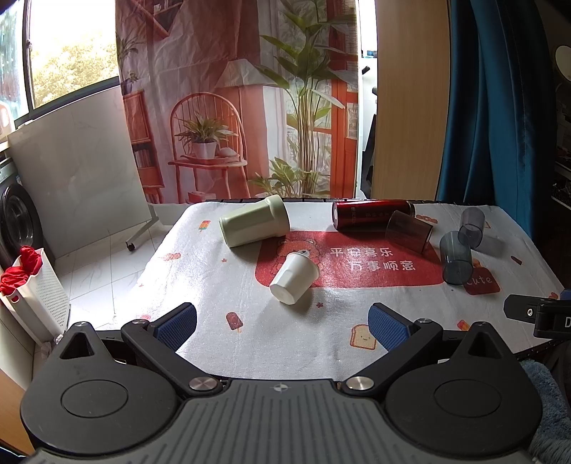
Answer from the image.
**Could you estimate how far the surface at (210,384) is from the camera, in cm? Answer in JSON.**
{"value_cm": 6.0}

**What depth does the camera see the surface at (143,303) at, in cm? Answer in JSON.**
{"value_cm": 44.0}

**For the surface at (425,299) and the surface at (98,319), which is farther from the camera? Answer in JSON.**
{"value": "surface at (98,319)"}

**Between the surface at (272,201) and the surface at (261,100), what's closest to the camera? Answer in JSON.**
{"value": "surface at (272,201)"}

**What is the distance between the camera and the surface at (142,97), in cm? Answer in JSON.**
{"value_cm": 110.4}

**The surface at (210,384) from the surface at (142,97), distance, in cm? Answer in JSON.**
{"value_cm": 148.8}

